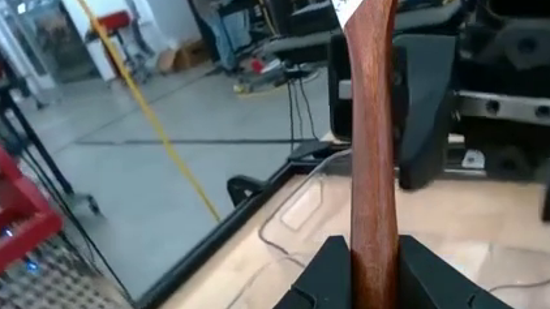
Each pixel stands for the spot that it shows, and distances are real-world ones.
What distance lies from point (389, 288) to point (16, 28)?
601.4cm

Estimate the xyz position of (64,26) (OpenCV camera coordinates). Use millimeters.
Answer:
(-2488, -1518, 5501)

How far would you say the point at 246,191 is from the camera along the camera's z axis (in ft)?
2.247

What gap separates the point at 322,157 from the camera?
717 mm

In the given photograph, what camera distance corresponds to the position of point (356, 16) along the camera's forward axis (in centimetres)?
11.8

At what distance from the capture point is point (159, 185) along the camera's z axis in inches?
133.52

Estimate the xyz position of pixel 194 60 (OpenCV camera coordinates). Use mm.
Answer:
(-998, -1189, 5643)

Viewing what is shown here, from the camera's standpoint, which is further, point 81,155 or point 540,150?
point 81,155

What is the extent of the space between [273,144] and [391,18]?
10.635ft

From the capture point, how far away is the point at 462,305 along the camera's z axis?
0.209 feet

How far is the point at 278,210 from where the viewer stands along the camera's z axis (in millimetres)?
631

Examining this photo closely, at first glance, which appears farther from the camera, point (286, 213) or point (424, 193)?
point (286, 213)

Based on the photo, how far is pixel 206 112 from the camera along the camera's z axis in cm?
452.8

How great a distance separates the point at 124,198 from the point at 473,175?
320.4 centimetres

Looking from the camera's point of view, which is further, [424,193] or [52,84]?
[52,84]

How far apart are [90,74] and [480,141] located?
20.395 feet

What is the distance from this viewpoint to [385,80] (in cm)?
11.1

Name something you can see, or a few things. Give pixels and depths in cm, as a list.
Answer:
- brown spoon (372, 134): 10.5 cm
